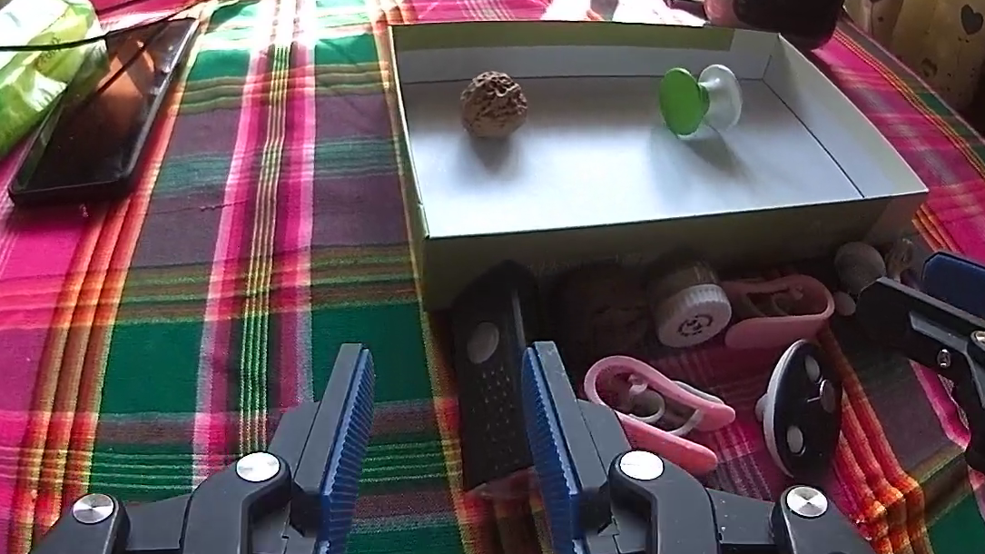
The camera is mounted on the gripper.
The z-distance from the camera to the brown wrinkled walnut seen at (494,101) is 24 centimetres.
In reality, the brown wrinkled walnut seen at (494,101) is 3 centimetres wide.
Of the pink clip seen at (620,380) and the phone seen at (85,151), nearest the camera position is the pink clip.
